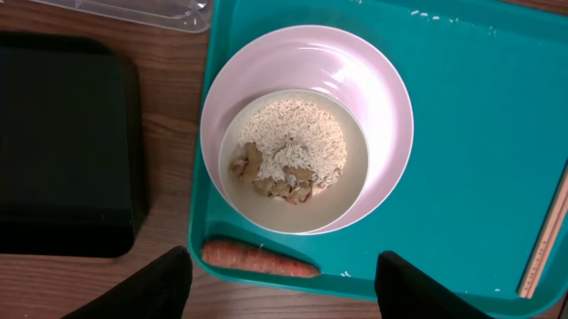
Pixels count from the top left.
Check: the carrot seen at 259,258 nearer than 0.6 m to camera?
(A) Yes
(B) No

A

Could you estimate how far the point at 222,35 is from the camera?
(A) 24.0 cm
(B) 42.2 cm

A

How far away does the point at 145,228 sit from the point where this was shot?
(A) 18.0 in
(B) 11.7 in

B

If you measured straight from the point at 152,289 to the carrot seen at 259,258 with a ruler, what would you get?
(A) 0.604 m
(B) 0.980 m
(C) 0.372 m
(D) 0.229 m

D

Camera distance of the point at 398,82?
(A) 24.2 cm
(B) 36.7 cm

A

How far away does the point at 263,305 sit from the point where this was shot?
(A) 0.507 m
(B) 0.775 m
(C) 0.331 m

C

